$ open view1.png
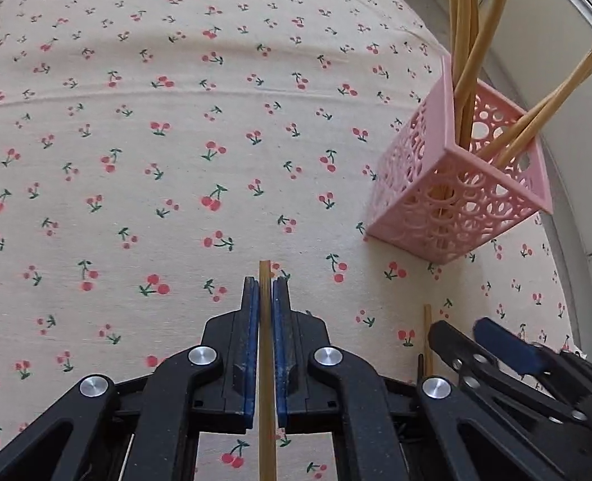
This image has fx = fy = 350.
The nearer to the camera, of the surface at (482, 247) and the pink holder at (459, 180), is the pink holder at (459, 180).
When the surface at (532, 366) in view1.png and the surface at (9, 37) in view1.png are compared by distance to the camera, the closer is the surface at (532, 366) in view1.png.
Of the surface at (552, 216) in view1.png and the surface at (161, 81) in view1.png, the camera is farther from the surface at (552, 216) in view1.png.
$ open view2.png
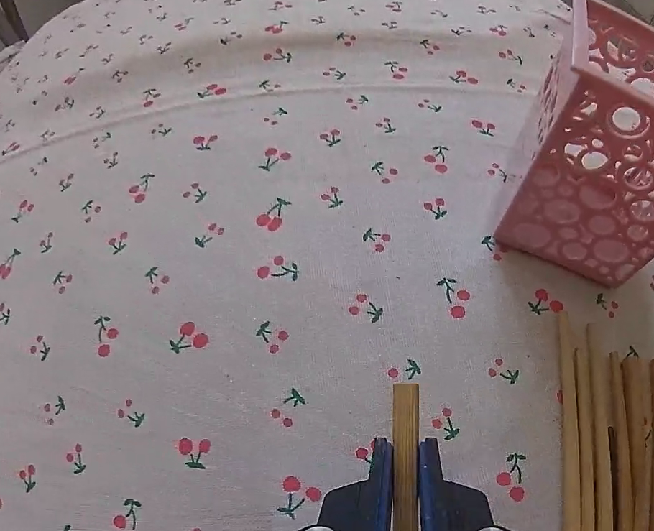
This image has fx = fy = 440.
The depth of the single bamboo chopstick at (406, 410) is 117 mm.
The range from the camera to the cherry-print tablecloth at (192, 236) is 197 mm.
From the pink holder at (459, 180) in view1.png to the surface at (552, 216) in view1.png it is 768 mm.
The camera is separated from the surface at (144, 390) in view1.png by 66 mm.
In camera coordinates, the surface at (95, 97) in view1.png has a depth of 212 mm.
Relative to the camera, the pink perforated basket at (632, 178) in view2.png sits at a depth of 124 mm.
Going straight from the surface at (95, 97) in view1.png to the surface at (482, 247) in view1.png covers 325 mm.
